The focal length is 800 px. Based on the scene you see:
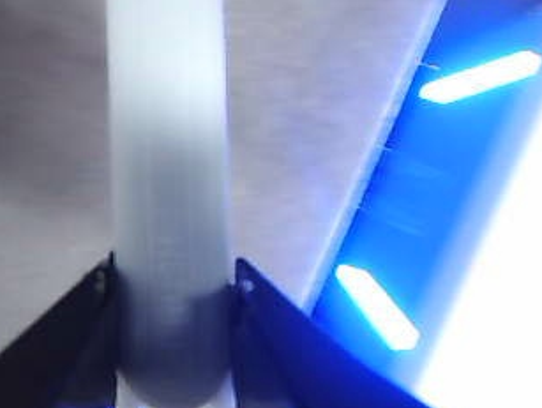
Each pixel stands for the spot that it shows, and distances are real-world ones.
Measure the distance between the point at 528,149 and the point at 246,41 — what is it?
91mm

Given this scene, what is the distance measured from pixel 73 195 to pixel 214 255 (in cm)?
12.5

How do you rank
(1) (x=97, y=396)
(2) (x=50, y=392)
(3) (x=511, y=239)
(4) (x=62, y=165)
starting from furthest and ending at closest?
(3) (x=511, y=239), (4) (x=62, y=165), (1) (x=97, y=396), (2) (x=50, y=392)

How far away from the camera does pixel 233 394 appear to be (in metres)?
0.124

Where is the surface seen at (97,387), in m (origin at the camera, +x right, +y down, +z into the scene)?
(-0.024, 0.025, 0.110)

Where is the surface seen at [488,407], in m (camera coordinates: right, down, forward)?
(0.063, 0.060, 0.256)

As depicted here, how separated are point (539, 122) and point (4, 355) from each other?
0.197 meters

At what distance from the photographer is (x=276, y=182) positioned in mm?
240

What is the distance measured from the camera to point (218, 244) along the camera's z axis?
0.384 feet

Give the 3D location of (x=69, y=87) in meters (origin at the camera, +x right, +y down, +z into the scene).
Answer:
(-0.059, -0.034, 0.228)

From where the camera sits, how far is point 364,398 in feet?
0.298

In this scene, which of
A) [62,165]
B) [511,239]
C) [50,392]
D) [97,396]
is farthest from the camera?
[511,239]

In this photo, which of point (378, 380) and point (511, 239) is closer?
point (378, 380)

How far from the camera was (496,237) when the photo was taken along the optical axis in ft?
0.830

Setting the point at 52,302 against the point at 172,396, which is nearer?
the point at 172,396

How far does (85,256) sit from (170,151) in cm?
13.0

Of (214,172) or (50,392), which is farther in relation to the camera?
(214,172)

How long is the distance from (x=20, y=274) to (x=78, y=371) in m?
0.143

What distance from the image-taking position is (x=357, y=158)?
244 millimetres

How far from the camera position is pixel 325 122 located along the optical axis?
241mm

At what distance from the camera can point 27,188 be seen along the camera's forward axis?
9.00 inches

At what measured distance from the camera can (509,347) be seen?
25.6 cm
